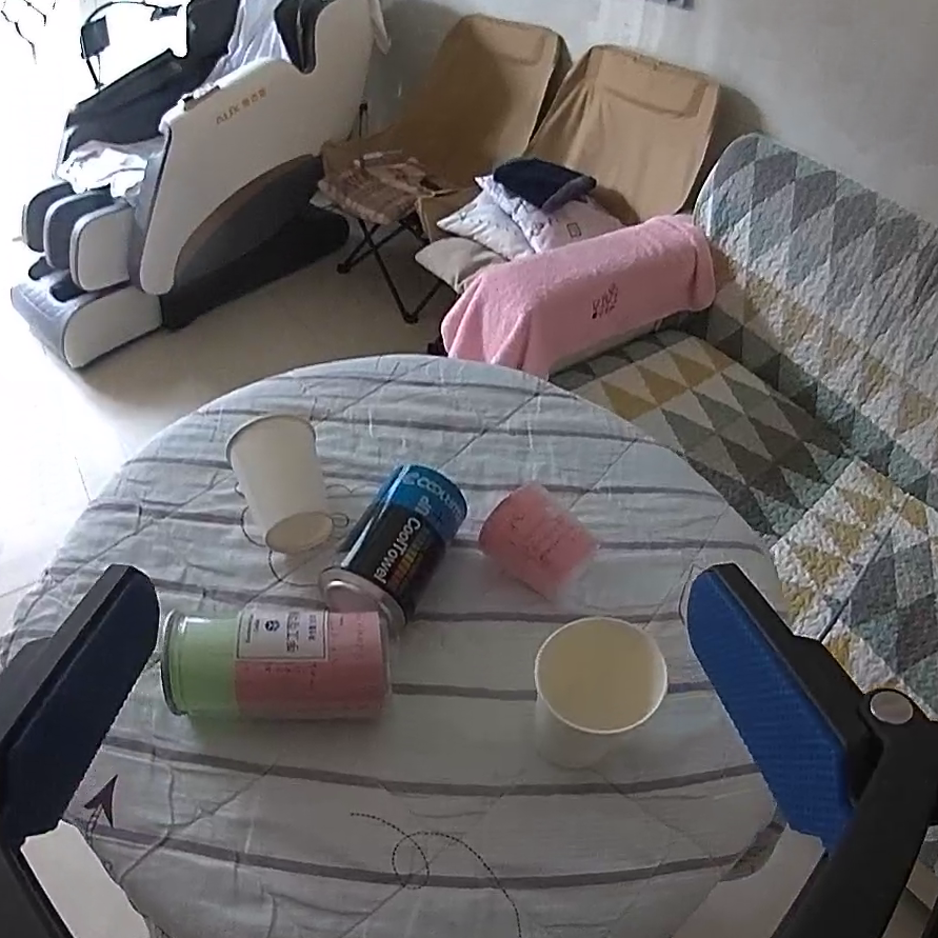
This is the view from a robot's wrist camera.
**Question:** Poking the green-and-pink can near (276, 665) so it moves toward the image's vertical centre line: right or left side?
**Answer:** left

**Question:** In OpenGL-style texture coordinates with v = 0 at the bottom of the image, which has the greater v, the dark blue can near (397, 546) or the white paper cup near (599, 689)?
**Answer:** the dark blue can

**Question:** With 12 o'clock as straight ahead, which is closer to the direction of the green-and-pink can near (276, 665) for a viewer in front of the camera looking back at it: 9 o'clock or 3 o'clock?
**Answer:** 3 o'clock

**Question:** If someone looked at this image through the back of the sheet, on which side of the white paper cup near (599, 689) would they see the dark blue can near (397, 546), left or right?
**Answer:** right

